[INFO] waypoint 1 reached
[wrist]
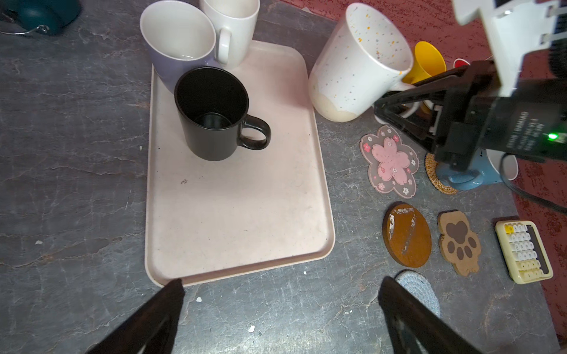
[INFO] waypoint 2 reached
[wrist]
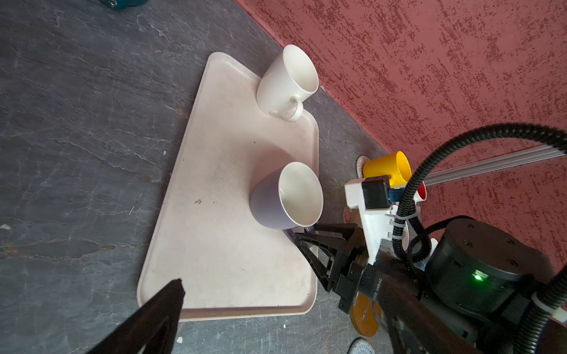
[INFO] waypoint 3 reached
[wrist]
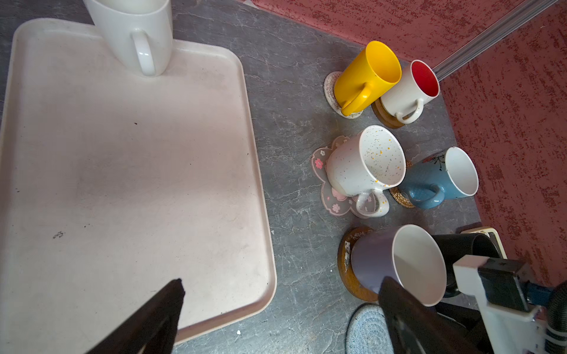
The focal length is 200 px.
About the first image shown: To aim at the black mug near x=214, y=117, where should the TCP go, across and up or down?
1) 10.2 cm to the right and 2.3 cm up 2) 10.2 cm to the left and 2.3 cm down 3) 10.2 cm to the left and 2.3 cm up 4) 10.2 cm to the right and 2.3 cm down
3)

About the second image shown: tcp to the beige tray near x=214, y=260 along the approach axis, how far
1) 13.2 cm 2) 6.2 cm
1)

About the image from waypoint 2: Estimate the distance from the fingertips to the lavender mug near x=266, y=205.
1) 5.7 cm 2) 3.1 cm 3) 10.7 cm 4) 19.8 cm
4)

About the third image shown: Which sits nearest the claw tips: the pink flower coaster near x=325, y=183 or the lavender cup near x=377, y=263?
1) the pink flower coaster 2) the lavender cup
2)

